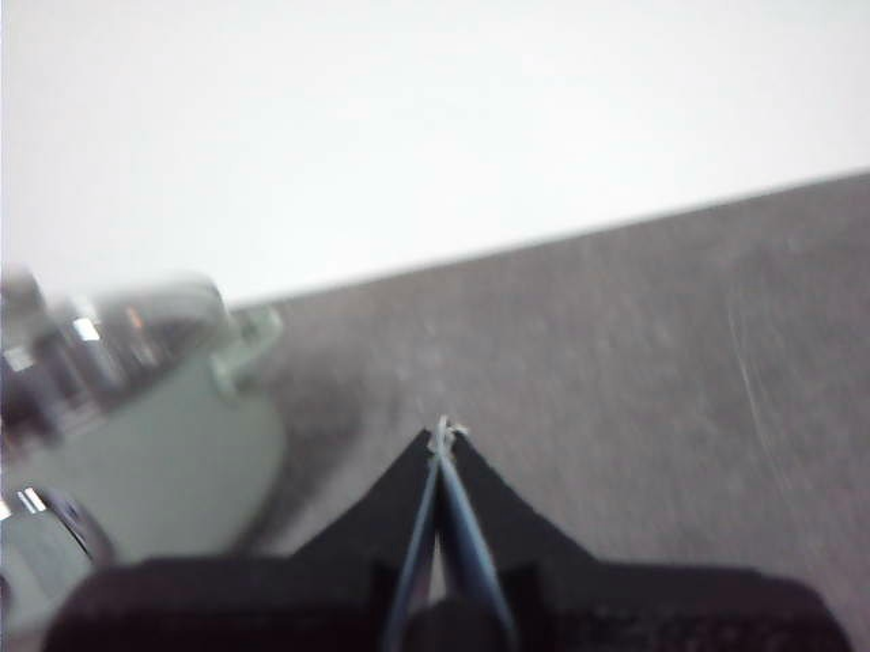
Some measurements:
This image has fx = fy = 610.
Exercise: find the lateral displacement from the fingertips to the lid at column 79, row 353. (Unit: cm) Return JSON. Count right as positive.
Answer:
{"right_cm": -25.9}
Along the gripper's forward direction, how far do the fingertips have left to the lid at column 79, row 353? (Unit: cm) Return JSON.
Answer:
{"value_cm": 28.5}
